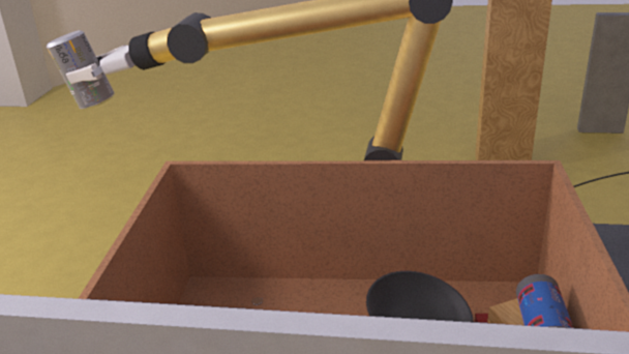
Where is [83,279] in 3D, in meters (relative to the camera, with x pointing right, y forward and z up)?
(-0.772, 2.177, -0.344)

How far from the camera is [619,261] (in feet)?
3.627

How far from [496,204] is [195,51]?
520 mm

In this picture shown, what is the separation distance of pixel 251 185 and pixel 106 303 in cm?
60.3

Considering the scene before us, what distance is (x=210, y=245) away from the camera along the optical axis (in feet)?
3.565

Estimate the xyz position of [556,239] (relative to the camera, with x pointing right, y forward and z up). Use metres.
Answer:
(0.351, 0.945, -0.091)

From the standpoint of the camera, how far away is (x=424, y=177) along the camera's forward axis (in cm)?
99.1

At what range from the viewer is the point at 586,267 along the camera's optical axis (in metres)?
0.804

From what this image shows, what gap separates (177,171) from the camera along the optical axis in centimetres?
102.5

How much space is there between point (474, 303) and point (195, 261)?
0.465 m

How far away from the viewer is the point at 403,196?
1009 millimetres

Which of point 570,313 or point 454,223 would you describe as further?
point 454,223

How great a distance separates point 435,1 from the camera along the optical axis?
0.942 metres

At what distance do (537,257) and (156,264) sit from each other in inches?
23.35

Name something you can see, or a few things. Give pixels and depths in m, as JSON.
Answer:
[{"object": "can", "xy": [79, 58], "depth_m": 1.107}]

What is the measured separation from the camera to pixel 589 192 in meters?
2.530

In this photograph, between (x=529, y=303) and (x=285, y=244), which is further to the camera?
(x=285, y=244)
